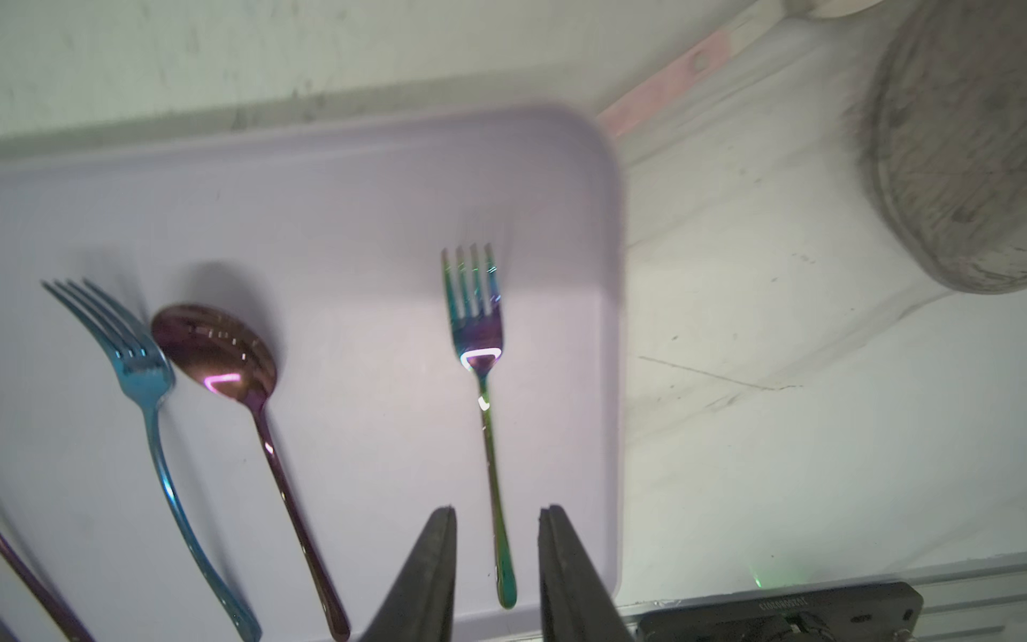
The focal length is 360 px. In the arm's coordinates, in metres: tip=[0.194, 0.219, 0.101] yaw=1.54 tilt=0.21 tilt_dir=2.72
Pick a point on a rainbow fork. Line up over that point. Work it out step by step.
Rainbow fork: pixel (478, 339)
Spot straight below the gripper: (491, 383)
Error right in the image ~ -0.006 m
Error up in the image ~ 0.022 m
Image right, in the arm's axes = (cos(yaw), sin(yaw)) = (cos(1.54), sin(1.54)) = (0.031, 1.000)
Image up, in the arm's axes = (-sin(yaw), cos(yaw)) = (-1.000, 0.031)
Move = error right * image right + error up * image up = -0.006 * (0.031, 1.000) + 0.022 * (-1.000, 0.031) = (-0.022, -0.005) m
Goal = tip + move = (0.194, 0.219) + (-0.022, -0.005) = (0.172, 0.214) m
Distance to move = sqrt((-0.022)**2 + (-0.005)**2) = 0.023 m
Already lined up (within 0.02 m)? 0.023 >= 0.02, so no
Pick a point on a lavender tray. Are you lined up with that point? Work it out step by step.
Lavender tray: pixel (334, 183)
Spot straight below the gripper: (491, 383)
Error right in the image ~ -0.064 m
Error up in the image ~ 0.085 m
Image right, in the arm's axes = (cos(yaw), sin(yaw)) = (cos(1.54), sin(1.54)) = (0.031, 1.000)
Image up, in the arm's axes = (-sin(yaw), cos(yaw)) = (-1.000, 0.031)
Move = error right * image right + error up * image up = -0.064 * (0.031, 1.000) + 0.085 * (-1.000, 0.031) = (-0.087, -0.061) m
Goal = tip + move = (0.194, 0.219) + (-0.087, -0.061) = (0.107, 0.158) m
Distance to move = sqrt((-0.087)**2 + (-0.061)**2) = 0.106 m
Lined up (within 0.02 m)? 0.106 >= 0.02, so no
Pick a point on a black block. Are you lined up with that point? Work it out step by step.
Black block: pixel (778, 612)
Spot straight below the gripper: (491, 383)
Error right in the image ~ 0.197 m
Error up in the image ~ -0.168 m
Image right, in the arm's axes = (cos(yaw), sin(yaw)) = (cos(1.54), sin(1.54)) = (0.031, 1.000)
Image up, in the arm's axes = (-sin(yaw), cos(yaw)) = (-1.000, 0.031)
Move = error right * image right + error up * image up = 0.197 * (0.031, 1.000) + (-0.168) * (-1.000, 0.031) = (0.174, 0.192) m
Goal = tip + move = (0.194, 0.219) + (0.174, 0.192) = (0.368, 0.411) m
Distance to move = sqrt(0.174**2 + 0.192**2) = 0.259 m
Lined up (within 0.02 m)? 0.259 >= 0.02, so no
